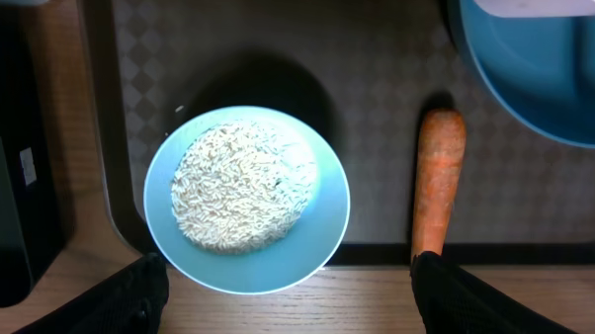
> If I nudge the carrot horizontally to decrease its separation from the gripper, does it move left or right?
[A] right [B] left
[B] left
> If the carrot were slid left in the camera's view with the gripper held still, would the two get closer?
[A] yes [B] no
[A] yes
